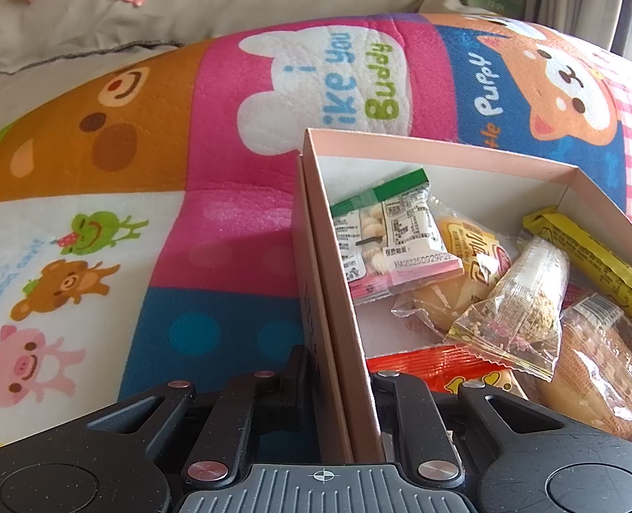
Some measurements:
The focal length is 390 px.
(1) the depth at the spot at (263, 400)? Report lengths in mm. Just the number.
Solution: 93
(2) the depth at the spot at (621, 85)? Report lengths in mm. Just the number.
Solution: 303
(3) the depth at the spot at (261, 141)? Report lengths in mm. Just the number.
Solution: 268
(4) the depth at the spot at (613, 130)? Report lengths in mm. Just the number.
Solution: 290
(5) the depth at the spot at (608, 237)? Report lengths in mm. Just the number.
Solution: 200
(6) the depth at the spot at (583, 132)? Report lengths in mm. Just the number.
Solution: 286
